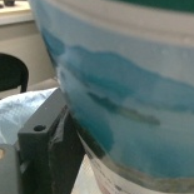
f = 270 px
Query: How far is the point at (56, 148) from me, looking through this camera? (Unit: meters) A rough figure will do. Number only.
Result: 0.08
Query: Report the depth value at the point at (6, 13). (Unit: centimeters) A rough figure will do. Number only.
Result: 157
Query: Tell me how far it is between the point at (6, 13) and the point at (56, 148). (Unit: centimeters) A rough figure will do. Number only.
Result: 164
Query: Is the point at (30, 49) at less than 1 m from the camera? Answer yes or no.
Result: No.
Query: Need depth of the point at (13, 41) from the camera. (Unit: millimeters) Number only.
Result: 1662
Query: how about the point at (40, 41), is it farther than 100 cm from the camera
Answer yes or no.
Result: Yes.
